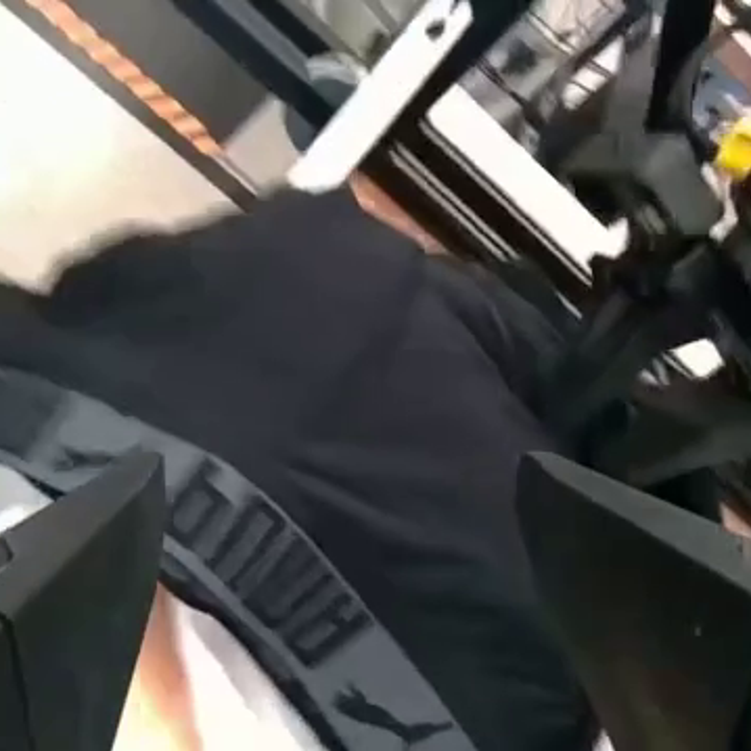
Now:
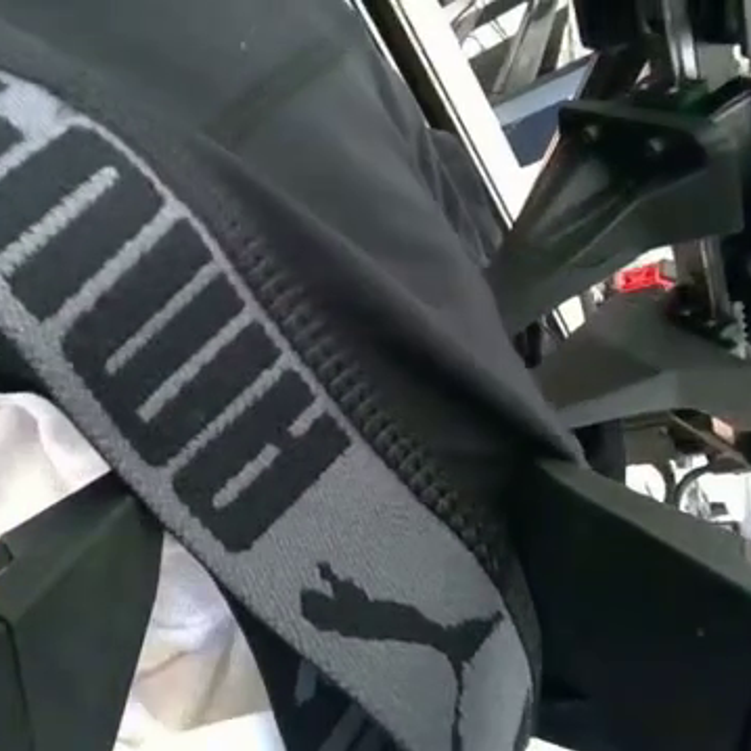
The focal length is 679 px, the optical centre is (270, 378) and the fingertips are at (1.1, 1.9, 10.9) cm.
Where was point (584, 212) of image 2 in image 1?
[613, 333]
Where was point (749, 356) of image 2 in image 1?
out of view
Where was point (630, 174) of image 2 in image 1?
[640, 304]
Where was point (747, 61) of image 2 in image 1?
[686, 226]
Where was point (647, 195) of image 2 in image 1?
[646, 323]
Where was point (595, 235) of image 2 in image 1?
[622, 348]
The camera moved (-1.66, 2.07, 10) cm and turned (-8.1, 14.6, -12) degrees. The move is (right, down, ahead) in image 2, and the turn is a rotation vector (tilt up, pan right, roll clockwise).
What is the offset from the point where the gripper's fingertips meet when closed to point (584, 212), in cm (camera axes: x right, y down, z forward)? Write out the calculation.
Same point in image 1: (613, 333)
Lens distortion: small
With the camera's turn undone = (613, 333) rotated by (8.1, -14.6, 12) degrees = (432, 294)
Parallax in x = 432 - 584 = -152 px
Pixels from centre = 432 - 270 = 162 px
Depth = (focal length * move right - pixels from centre * move ahead) / parallax = (679 * (-1.66) - 162 * 10) / (-152) = (-1127.14 - 1620) / (-152) = -2747.14 / (-152) = 18.1 cm
Right of the camera = (x - centre x) * depth / focal length = (584 - 270) * 18.1 / 679 = 8.4 cm
Down from the camera = (y - centre y) * depth / focal length = (212 - 378) * 18.1 / 679 = -4.4 cm
Offset = (right, down, depth) - fingertips = (8.4, -4.4, 18.1) - (1.1, 1.9, 10.9) = (7.3, -6.3, 7.2) cm
Between the fingers? no
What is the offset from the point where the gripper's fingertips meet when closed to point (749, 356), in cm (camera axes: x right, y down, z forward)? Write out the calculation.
Same point in image 1: out of view, so can't triangulate
Depth: about 19.9 cm
Right of the camera: about 14.2 cm
Down from the camera: about -0.6 cm
Offset = (right, down, depth) - fingertips = (14.2, -0.6, 19.9) - (1.1, 1.9, 10.9) = (13.1, -2.5, 9.0) cm
Between the fingers? no
